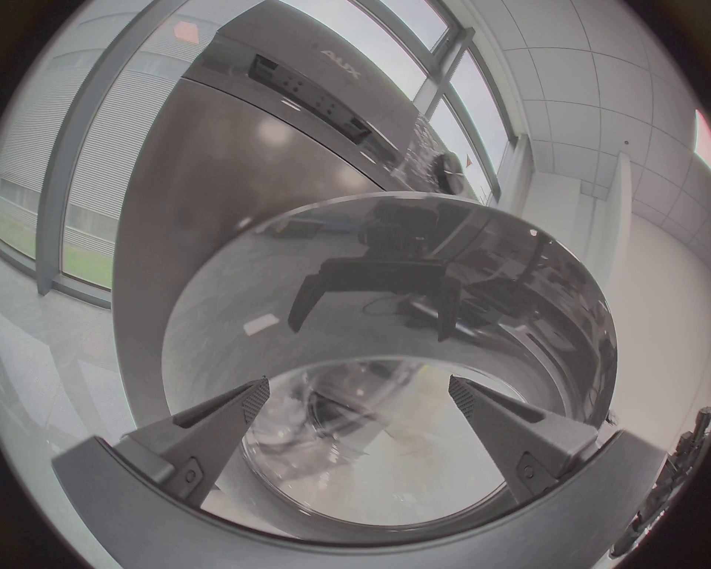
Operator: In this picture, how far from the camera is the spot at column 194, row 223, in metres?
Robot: ~0.115 metres.
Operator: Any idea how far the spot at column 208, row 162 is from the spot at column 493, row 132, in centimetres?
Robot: ~246.3 centimetres.
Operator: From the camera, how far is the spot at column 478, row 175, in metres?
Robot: ~1.507 metres.
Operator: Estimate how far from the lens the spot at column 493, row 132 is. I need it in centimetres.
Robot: ~136.6 centimetres.
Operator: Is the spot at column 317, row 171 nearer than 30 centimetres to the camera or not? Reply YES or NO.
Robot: YES.
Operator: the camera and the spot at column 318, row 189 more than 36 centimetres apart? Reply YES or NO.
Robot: NO.
